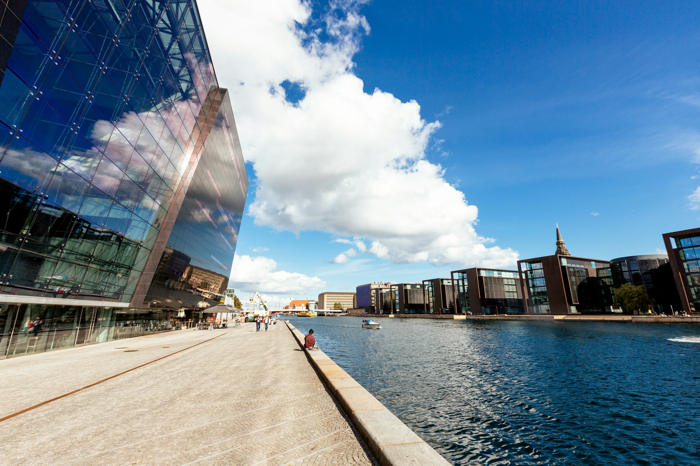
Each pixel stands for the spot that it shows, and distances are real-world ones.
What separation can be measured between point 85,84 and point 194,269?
3286 centimetres

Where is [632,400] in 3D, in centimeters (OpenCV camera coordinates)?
(1222, 725, 1280)

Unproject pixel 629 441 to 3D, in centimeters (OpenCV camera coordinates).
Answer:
(860, 643, 912)

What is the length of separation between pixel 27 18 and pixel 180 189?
73.8ft

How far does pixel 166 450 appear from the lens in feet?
17.5

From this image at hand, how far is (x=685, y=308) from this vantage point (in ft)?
200

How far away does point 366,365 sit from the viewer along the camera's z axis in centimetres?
2067

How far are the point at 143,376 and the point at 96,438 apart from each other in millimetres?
6919

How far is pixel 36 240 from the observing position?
54.4 ft

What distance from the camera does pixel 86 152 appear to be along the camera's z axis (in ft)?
60.8

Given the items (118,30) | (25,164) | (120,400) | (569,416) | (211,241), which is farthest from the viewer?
(211,241)

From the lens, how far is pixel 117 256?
25.4m

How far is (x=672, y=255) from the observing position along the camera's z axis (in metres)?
62.6

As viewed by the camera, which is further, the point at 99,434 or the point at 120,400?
the point at 120,400

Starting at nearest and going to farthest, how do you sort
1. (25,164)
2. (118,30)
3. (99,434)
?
(99,434)
(25,164)
(118,30)

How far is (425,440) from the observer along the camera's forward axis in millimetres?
8797

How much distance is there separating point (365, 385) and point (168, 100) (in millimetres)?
28988

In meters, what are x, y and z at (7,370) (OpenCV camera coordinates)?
(-15.50, 6.21, 13.40)

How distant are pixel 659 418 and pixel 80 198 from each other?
103 ft

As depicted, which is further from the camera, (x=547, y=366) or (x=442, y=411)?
(x=547, y=366)

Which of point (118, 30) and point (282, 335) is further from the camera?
point (282, 335)

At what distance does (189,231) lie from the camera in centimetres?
3938

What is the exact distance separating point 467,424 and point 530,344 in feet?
90.2
